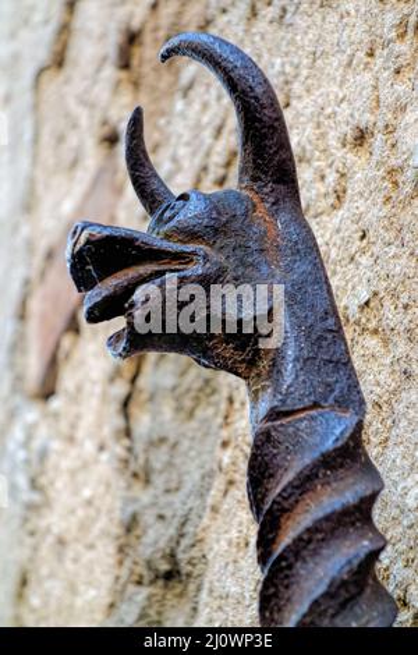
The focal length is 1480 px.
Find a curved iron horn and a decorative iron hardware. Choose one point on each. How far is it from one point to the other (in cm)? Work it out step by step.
Curved iron horn: at (248, 108), depth ≈ 35.0 cm
Decorative iron hardware: at (277, 381), depth ≈ 33.9 cm
Gap in the image plane ≈ 6.4 cm
Depth gap = 35.0 - 33.9 = 1.1 cm
Straight-line distance = √(gap in the image plane² + depth gap²) = √(6.4² + 1.1²) = 6.5 cm
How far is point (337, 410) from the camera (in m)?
0.334
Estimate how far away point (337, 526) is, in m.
0.316
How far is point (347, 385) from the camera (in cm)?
34.0
